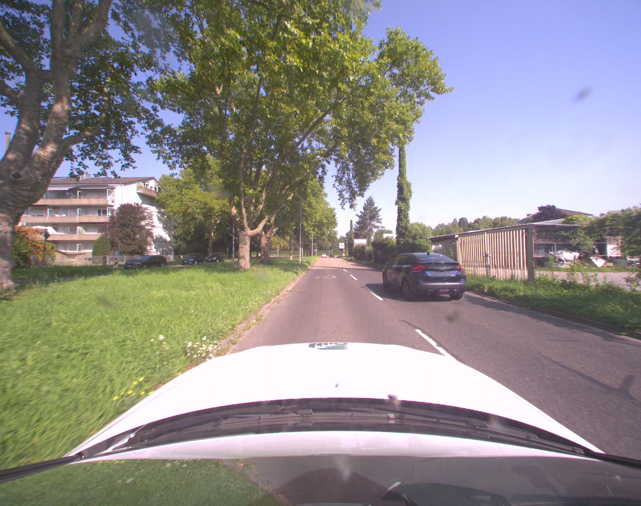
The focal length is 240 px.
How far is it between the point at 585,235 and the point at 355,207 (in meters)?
17.3

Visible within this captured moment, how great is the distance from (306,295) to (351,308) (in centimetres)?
266

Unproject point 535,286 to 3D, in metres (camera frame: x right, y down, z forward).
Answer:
(6.32, 1.04, 7.20)

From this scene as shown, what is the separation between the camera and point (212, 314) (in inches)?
182

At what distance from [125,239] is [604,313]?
43375 millimetres

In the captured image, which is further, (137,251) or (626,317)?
(137,251)

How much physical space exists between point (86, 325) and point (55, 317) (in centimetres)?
93

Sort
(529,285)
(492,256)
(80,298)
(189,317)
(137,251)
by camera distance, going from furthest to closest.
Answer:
(137,251)
(492,256)
(529,285)
(80,298)
(189,317)

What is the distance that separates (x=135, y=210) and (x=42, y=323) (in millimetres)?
38301

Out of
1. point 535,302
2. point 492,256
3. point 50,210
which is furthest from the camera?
point 50,210

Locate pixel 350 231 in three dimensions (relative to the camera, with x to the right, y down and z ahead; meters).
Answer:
(7.61, -6.12, 72.36)

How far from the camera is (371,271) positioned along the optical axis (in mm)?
19864

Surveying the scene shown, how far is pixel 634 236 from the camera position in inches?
190

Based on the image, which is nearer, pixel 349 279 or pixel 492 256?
pixel 492 256

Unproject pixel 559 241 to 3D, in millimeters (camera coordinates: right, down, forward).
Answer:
(14898, -633, 15274)

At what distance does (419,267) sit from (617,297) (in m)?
4.00

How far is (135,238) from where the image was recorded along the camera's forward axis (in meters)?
34.4

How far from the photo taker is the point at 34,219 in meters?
37.7

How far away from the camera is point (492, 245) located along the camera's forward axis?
31.3 feet

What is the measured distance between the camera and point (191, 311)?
4.72m

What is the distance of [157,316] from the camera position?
4372 millimetres

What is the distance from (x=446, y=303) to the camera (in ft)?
23.2
